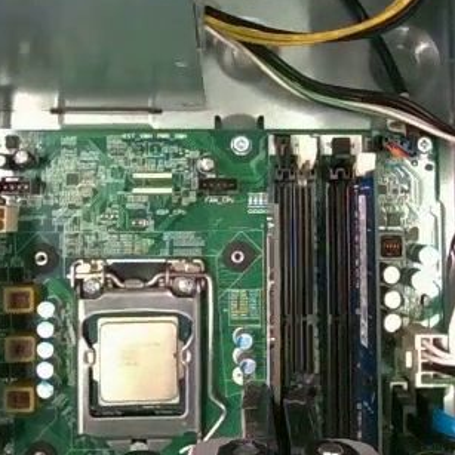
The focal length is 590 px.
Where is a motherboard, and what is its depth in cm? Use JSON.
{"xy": [51, 304], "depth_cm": 21.6}
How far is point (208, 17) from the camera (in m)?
0.218
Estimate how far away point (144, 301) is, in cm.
22.0
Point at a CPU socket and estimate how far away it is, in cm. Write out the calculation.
Location: (140, 304)
Edge pixels: (140, 260), (140, 439)
Size in the image = 439 - 260 = 179 px
Physical size ≈ 6.7 cm
Distance = focal length · physical size / size in the image = 590 · 6.7 / 179 = 22.1 cm
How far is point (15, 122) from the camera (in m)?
0.235
